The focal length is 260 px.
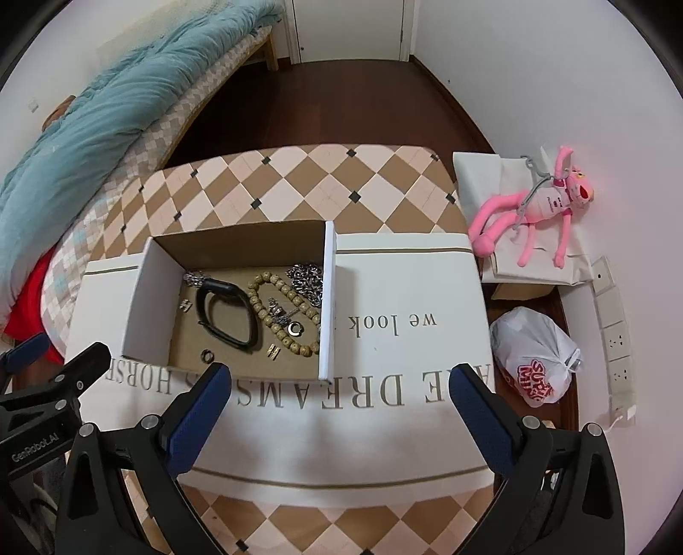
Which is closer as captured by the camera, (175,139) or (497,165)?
(175,139)

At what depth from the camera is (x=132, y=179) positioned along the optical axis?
359mm

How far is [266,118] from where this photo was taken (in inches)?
44.10

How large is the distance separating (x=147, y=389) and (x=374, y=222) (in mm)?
314

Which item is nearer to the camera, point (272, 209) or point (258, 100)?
point (272, 209)

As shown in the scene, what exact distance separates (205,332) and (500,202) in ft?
2.32

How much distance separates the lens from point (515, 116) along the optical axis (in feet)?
2.10

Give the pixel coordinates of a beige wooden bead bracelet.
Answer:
(276,328)

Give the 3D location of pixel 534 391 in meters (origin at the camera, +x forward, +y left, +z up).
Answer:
(0.441, -0.439, -0.228)

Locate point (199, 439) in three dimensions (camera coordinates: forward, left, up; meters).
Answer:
(0.073, 0.050, -0.053)

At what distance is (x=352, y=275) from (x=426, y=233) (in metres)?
0.10

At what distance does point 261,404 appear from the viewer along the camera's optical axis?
0.696 ft

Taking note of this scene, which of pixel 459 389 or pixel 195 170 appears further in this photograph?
pixel 195 170

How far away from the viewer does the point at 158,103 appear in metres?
0.38

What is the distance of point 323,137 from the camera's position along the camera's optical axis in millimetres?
1025

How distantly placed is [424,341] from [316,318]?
10.1cm

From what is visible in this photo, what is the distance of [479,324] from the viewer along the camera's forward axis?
0.765 feet

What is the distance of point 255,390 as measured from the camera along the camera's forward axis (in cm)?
21.7
